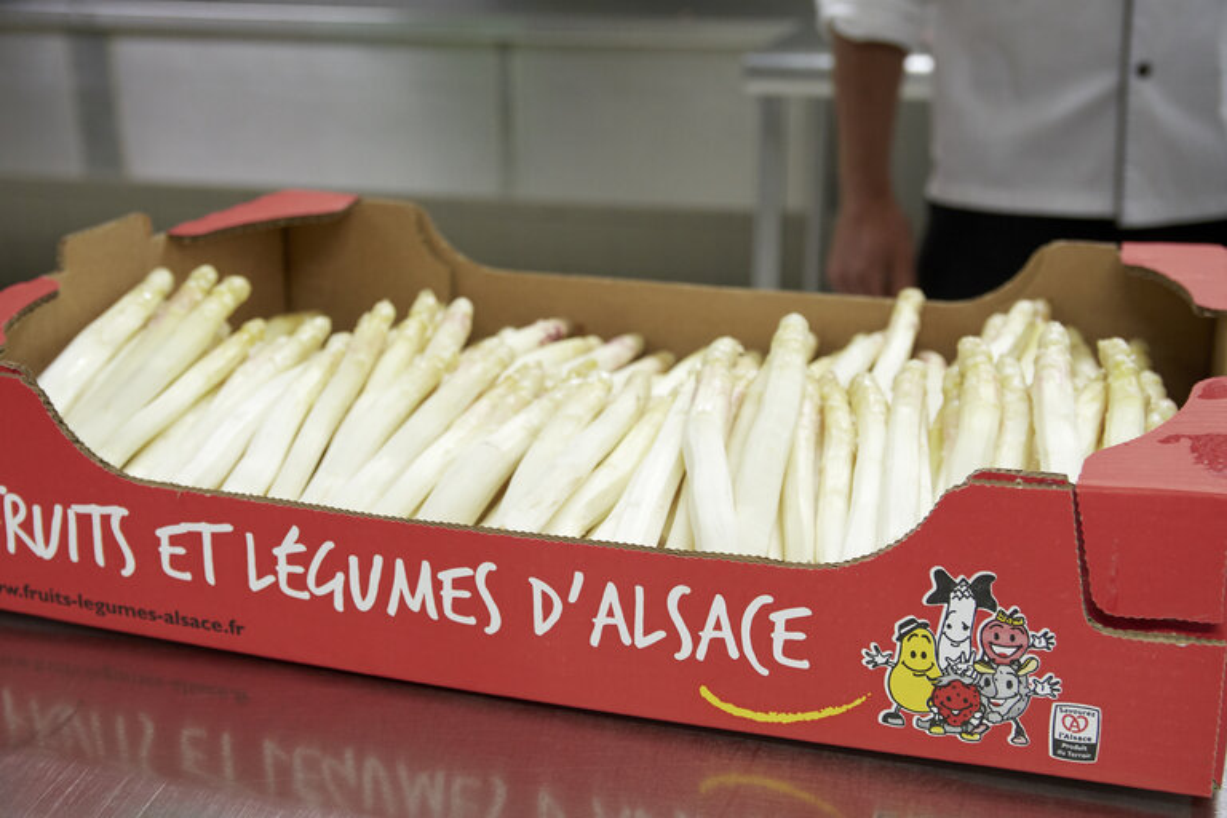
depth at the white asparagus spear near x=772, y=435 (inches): 32.7
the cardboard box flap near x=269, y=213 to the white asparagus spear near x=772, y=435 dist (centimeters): 37.2
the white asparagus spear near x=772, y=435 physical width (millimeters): 19
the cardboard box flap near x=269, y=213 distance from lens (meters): 1.054
